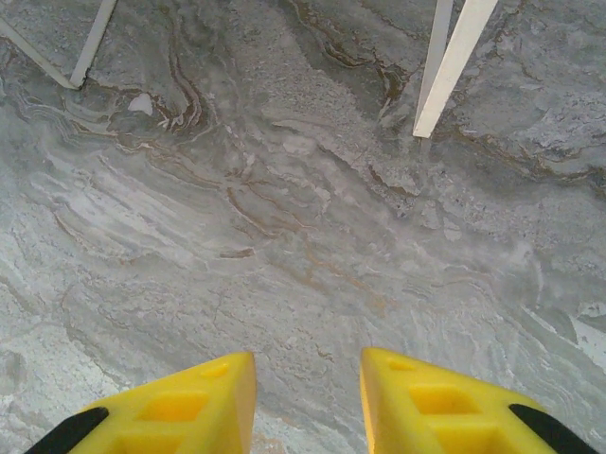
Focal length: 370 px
Tell me how far into the scene the marbled grey table at (285,189) sits, measured from the camera. (in inches) Format: JSON Answer: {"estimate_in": 10.6}
What's the depth to the surface at (341,251), in inches? Format: JSON Answer: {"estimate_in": 10.0}
What distance is the legs at (454,57) from the camera at, in inches? Format: JSON Answer: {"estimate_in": 7.2}
Ranking the surface at (192,90) and the surface at (226,302) by distance from the camera, which comes out farther? Format: JSON Answer: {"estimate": "surface at (192,90)"}
How far into the scene is the surface at (489,202), counting from the camera, in inches? Format: JSON Answer: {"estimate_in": 10.0}
Next: the surface at (198,46) or the surface at (508,214), which is closer to the camera? Format: JSON Answer: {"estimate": "surface at (508,214)"}
What is the true 3D distance from the legs at (454,57) to the marbled grey table at (285,189), in inches? Format: JSON Answer: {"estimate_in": 5.4}
Need depth of the surface at (375,139) from the camera. (in inches) Format: JSON Answer: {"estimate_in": 10.7}
